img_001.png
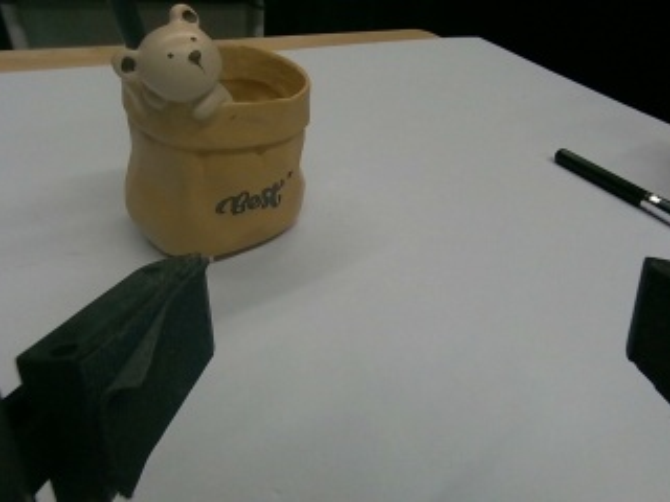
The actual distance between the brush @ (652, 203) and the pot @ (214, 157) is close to 11.9 in.
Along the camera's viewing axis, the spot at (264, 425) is 6.4 in out.
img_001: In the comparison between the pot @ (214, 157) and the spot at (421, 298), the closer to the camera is the pot @ (214, 157).
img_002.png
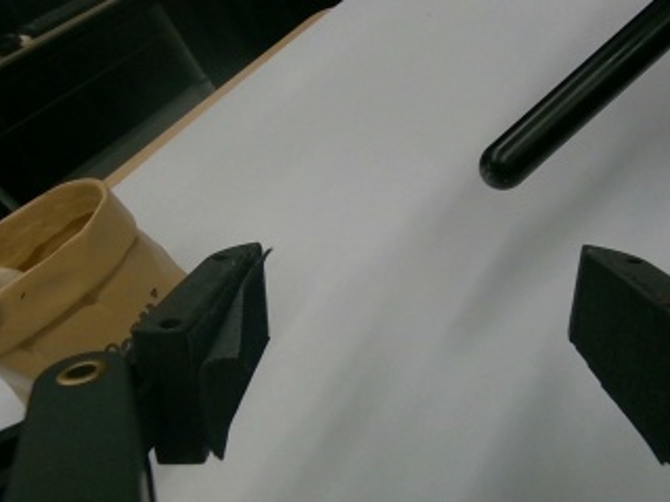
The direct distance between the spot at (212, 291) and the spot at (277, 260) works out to 6.2 in.
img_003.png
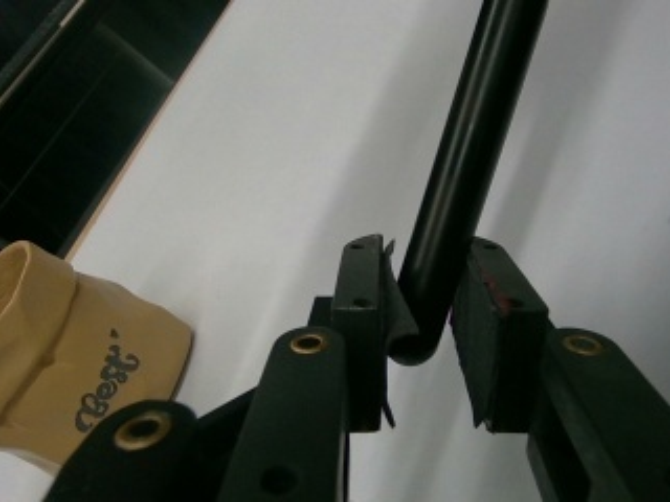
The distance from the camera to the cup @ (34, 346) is 6.8 in.
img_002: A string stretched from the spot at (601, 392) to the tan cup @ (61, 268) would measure 7.1 in.
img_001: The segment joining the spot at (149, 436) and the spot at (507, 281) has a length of 8.1 in.
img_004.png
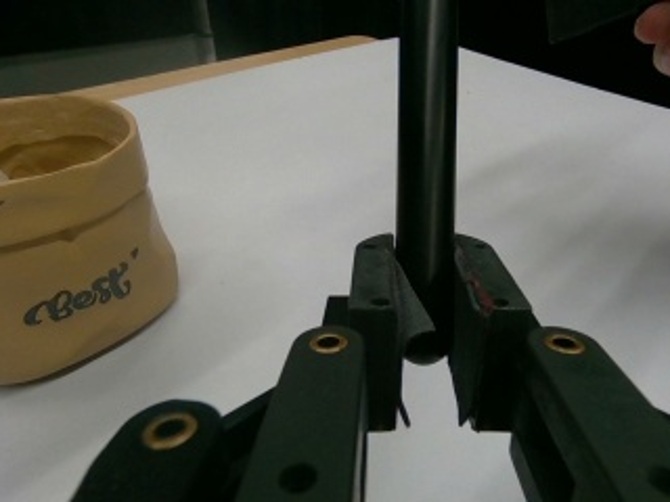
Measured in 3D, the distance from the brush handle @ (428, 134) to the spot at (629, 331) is 6.8 in.
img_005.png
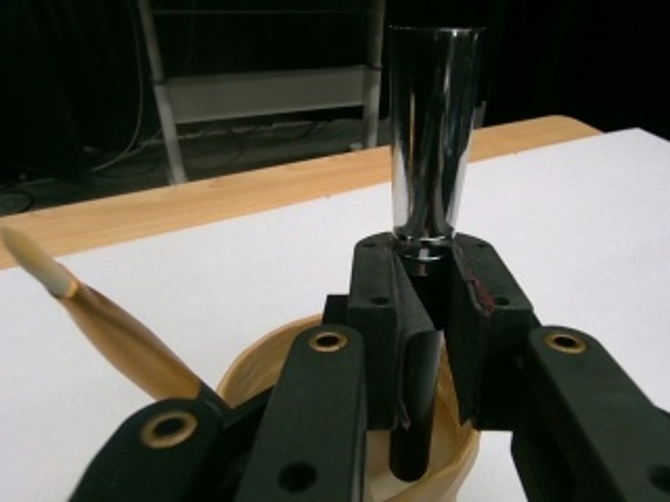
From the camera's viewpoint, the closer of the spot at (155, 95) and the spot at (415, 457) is the spot at (415, 457).
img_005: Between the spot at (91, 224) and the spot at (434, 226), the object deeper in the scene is the spot at (91, 224).
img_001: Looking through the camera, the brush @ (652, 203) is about 12.1 in away.
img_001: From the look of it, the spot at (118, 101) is 13.0 in from the camera.
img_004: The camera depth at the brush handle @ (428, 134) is 3.1 in.
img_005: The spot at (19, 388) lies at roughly 8.7 in from the camera.
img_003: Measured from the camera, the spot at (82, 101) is 61.4 in away.
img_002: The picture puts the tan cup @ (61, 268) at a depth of 6.5 in.
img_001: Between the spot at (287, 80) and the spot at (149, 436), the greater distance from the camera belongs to the spot at (287, 80).
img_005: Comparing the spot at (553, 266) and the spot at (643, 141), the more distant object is the spot at (643, 141).
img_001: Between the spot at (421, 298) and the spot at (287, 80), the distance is 4.9 in.
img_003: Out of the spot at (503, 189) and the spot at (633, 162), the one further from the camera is the spot at (503, 189).
